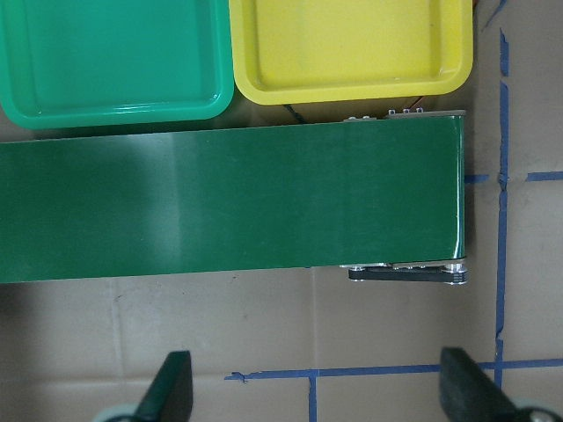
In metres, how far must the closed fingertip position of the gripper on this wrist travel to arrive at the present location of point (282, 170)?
0.279

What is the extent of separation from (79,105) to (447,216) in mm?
437

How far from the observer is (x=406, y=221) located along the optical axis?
0.426 meters

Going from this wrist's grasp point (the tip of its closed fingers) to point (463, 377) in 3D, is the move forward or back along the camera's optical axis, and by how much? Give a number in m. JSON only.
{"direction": "back", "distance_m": 0.033}

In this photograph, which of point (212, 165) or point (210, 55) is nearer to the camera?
point (212, 165)

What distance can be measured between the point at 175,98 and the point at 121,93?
63 mm

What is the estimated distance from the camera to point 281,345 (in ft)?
1.703

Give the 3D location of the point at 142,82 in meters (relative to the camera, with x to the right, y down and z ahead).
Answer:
(-0.169, -0.148, 0.476)

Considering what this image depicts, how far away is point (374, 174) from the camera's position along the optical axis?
420 millimetres

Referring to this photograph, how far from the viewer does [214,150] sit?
0.417m

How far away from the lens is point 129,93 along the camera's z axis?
0.478m

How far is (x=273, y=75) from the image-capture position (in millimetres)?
476

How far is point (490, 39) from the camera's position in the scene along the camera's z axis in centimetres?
47.3

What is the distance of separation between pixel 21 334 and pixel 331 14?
55.1cm

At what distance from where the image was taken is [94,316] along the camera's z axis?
0.514m

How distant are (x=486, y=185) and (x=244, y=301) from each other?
329 mm

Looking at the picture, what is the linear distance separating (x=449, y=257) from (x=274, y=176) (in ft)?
0.668

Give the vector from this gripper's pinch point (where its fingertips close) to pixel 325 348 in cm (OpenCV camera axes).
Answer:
(3.9, 11.9, 36.0)

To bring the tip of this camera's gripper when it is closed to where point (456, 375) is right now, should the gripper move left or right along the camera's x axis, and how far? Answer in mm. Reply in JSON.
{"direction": "right", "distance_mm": 44}

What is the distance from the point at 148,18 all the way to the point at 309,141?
0.242m

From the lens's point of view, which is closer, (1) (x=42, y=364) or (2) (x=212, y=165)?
(2) (x=212, y=165)

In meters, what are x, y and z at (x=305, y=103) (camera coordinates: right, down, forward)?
(0.022, -0.124, 0.480)

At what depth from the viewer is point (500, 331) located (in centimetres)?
51.7

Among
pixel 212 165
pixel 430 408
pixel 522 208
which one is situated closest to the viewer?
pixel 212 165

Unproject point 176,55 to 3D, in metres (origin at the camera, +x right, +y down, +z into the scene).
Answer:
(-0.129, -0.178, 0.473)

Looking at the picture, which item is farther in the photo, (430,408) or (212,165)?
(430,408)

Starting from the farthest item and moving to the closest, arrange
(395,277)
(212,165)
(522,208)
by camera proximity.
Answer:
1. (522,208)
2. (395,277)
3. (212,165)
